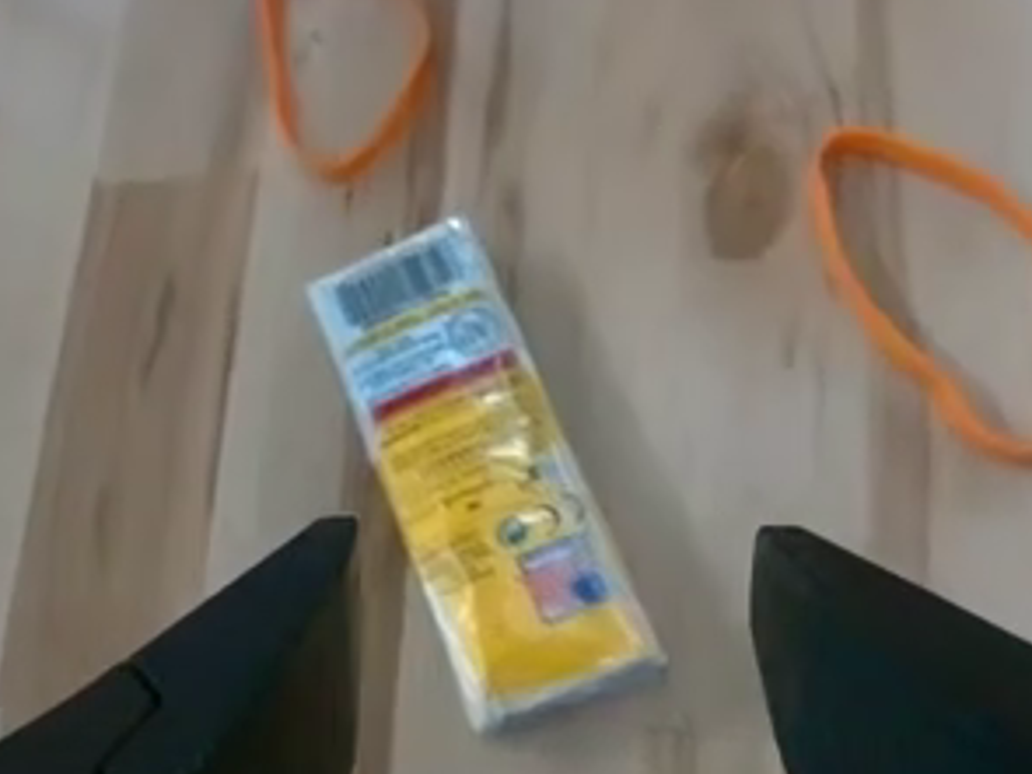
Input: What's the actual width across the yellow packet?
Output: 3.4 cm
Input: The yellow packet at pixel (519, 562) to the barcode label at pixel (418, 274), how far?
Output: 6.2 cm
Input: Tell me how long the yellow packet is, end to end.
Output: 9.5 cm
